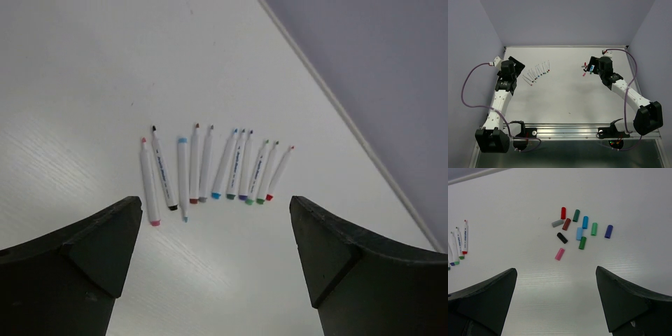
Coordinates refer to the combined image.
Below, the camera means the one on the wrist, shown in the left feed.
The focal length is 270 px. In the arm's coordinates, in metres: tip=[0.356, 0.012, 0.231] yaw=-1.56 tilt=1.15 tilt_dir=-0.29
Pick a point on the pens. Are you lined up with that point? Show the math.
Pens: at (206, 168)
Going straight down, the gripper lands at: (122, 211)
Error right in the picture ~ 0.108 m
Error up in the picture ~ 0.060 m
Picture right, in the arm's axes = (cos(yaw), sin(yaw)) = (cos(-1.56), sin(-1.56)) = (0.011, -1.000)
Picture up, in the arm's axes = (-sin(yaw), cos(yaw)) = (1.000, 0.011)
Move = error right * picture right + error up * picture up = 0.108 * (0.011, -1.000) + 0.060 * (1.000, 0.011) = (0.061, -0.107) m
Goal = tip + move = (0.356, 0.012) + (0.061, -0.107) = (0.417, -0.095) m
Length of the move = sqrt(0.061**2 + (-0.107)**2) = 0.123 m
Lined up (within 0.02 m)? 0.123 >= 0.02, so no
